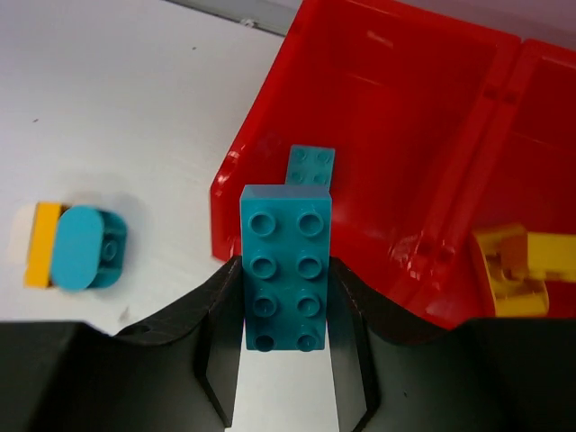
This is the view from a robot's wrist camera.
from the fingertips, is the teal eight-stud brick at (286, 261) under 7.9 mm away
no
